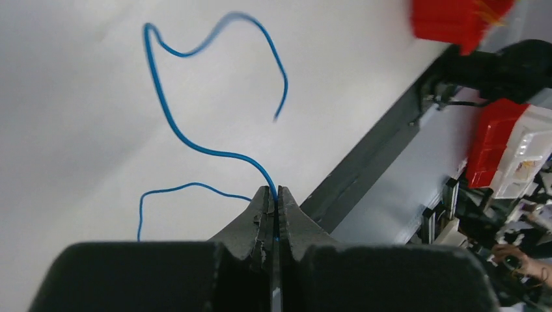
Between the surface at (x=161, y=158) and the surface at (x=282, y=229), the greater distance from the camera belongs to the surface at (x=161, y=158).
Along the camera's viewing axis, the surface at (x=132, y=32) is 19.1 cm out.
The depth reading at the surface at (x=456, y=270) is 3.1 cm.
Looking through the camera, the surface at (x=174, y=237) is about 29.2 cm away.
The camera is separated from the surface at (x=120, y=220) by 24.6 cm.
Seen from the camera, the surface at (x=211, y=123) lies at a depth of 26.1 cm.
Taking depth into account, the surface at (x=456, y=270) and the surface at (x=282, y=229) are 6.0 cm apart.
